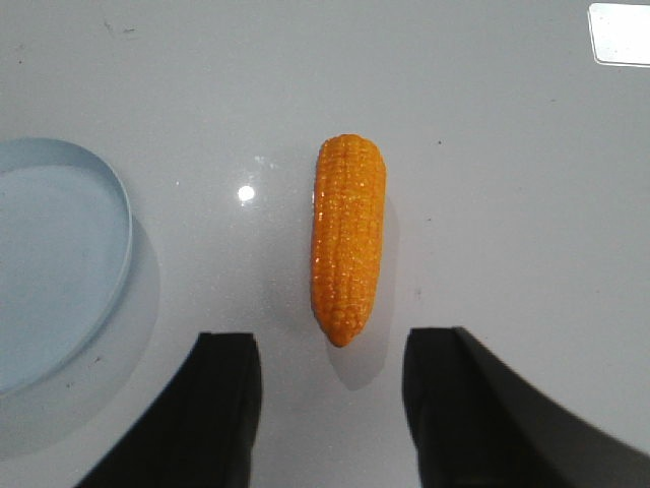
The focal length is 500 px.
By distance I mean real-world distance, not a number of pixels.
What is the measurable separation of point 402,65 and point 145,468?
380mm

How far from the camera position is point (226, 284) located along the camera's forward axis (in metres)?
0.324

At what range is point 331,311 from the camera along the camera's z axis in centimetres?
27.8

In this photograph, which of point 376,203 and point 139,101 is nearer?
point 376,203

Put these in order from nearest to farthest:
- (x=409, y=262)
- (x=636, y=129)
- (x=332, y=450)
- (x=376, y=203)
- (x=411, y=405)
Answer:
1. (x=411, y=405)
2. (x=332, y=450)
3. (x=376, y=203)
4. (x=409, y=262)
5. (x=636, y=129)

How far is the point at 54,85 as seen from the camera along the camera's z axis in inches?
16.02

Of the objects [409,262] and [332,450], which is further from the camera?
[409,262]

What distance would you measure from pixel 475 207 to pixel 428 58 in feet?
0.458

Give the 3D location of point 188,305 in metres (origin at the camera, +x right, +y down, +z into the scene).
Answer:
(-0.085, 0.046, 0.318)

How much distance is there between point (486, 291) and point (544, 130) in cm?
13.6

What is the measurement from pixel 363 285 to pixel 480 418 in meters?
0.196

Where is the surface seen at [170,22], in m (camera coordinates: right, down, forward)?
(-0.131, -0.180, 0.435)

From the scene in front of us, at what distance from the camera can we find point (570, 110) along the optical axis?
375 millimetres

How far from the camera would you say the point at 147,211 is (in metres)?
0.350

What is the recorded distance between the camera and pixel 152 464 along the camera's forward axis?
0.074 meters

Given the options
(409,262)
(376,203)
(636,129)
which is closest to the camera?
(376,203)

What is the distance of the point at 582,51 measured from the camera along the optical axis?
15.78 inches

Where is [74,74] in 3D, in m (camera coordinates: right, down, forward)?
(-0.202, -0.128, 0.412)

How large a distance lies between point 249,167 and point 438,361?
0.284 m

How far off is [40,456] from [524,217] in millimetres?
327

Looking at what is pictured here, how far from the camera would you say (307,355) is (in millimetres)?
301

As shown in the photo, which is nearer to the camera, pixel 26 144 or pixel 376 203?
pixel 376 203

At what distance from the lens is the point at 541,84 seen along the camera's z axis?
387 millimetres
